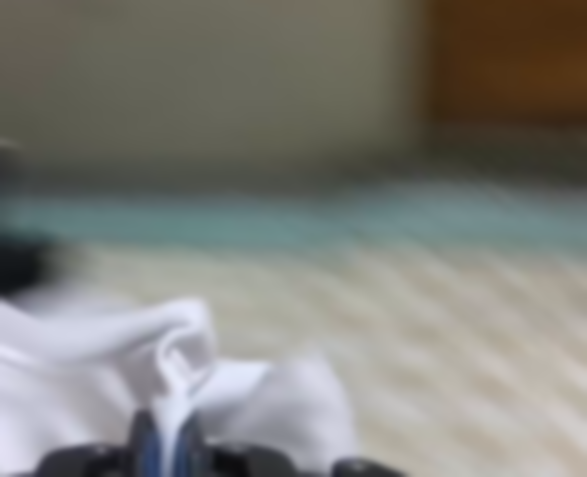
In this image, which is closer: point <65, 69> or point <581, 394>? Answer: point <581, 394>
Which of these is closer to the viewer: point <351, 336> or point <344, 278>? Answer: point <351, 336>
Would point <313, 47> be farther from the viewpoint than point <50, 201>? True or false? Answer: False
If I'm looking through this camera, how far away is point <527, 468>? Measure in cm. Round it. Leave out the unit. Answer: 21
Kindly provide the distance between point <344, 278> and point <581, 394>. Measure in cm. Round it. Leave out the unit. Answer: 18
